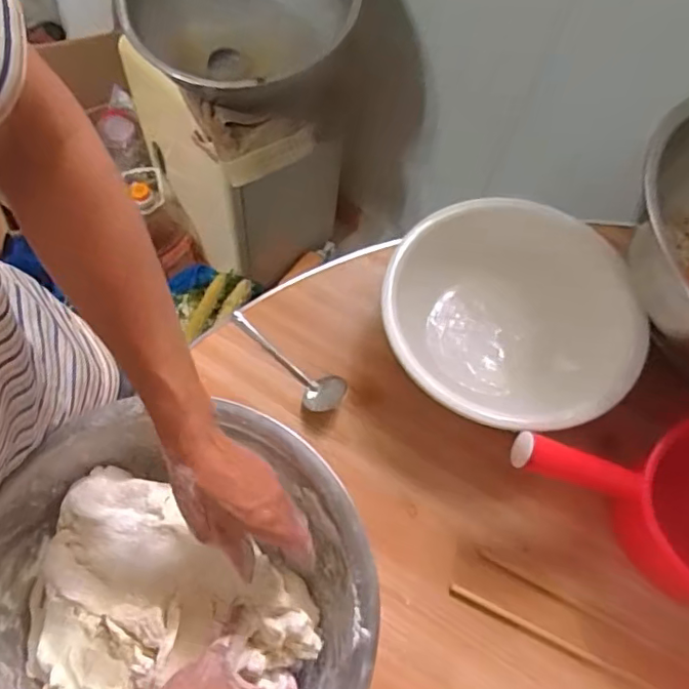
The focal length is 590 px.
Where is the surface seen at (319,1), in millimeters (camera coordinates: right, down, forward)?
(-55, -588, 1060)

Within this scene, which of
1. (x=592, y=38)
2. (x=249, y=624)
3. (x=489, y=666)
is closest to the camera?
(x=249, y=624)

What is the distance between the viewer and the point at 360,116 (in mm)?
1277

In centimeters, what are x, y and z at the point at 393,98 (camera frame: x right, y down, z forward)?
(8.1, -47.4, 120.3)

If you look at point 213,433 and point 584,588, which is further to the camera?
point 584,588

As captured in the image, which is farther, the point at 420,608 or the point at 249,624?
the point at 420,608

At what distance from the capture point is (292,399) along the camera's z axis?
67.4cm

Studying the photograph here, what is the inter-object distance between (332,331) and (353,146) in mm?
776

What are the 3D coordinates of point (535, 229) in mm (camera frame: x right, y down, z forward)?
(199, -121, 676)

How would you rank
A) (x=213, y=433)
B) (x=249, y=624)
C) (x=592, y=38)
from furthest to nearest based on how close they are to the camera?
1. (x=592, y=38)
2. (x=249, y=624)
3. (x=213, y=433)

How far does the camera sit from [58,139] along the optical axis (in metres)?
0.347

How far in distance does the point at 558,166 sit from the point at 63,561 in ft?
2.601

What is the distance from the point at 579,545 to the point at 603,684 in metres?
0.128

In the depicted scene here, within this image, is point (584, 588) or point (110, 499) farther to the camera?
point (584, 588)

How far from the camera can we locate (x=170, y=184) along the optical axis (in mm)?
1344

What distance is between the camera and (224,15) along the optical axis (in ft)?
3.620

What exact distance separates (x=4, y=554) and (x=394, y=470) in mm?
400

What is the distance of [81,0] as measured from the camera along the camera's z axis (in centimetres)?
149.3

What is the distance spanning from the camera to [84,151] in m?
0.355

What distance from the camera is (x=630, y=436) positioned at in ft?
2.228

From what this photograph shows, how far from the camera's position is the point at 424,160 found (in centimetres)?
130.1

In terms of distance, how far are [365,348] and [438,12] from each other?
0.365 meters

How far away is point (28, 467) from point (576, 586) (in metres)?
0.552
